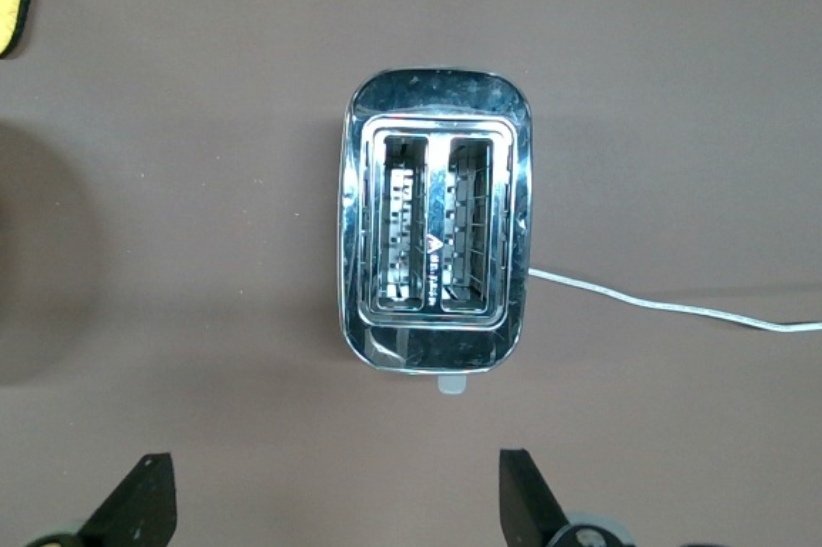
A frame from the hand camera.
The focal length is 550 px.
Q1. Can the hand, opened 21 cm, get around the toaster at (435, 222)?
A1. Yes

